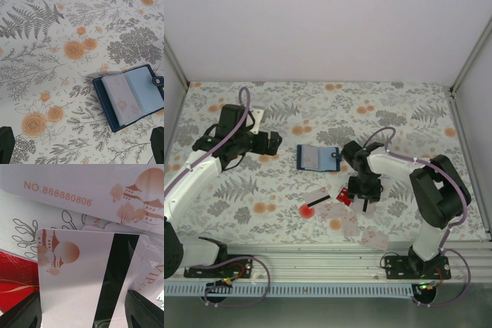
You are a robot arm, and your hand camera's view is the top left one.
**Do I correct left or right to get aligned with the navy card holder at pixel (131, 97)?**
right

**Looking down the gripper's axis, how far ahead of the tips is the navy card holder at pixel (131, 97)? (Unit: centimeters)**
~18.3 centimeters

